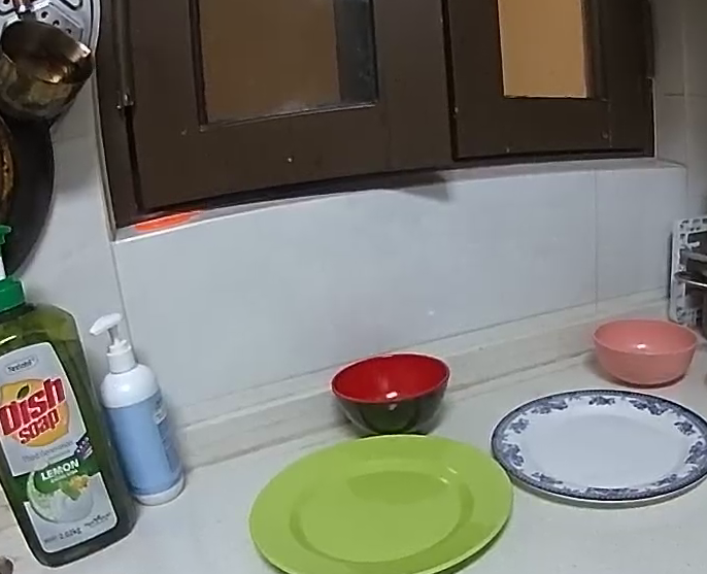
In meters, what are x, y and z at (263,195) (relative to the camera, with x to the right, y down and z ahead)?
(-0.097, -0.099, 0.671)

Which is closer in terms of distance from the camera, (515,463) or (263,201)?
(515,463)

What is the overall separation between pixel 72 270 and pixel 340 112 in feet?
1.007

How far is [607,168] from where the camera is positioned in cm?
79.8

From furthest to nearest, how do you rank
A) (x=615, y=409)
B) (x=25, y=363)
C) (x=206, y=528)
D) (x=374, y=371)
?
(x=374, y=371)
(x=615, y=409)
(x=206, y=528)
(x=25, y=363)

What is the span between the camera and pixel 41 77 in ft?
1.561

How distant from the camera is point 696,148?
0.832 m

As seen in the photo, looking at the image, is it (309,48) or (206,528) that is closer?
(206,528)

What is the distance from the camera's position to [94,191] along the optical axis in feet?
1.889

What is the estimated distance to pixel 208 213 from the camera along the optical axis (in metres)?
0.642

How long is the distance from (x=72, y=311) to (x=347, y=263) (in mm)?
292

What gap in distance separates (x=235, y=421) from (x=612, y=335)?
1.520 ft

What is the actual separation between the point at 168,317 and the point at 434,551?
35.3 centimetres

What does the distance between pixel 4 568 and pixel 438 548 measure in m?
0.427

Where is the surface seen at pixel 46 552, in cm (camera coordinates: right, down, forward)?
(-28.5, 21.7, 48.5)

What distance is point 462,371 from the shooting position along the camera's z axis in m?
0.740

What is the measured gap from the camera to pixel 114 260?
59.5cm

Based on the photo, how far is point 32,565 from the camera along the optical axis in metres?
0.500

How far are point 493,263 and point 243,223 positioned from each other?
0.985 ft

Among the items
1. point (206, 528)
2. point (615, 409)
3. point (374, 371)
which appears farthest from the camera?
point (374, 371)

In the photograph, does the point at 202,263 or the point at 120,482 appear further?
the point at 202,263

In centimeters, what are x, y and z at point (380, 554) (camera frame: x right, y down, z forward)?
(1.7, 20.1, 44.9)

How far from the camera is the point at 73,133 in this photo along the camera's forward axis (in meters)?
0.557
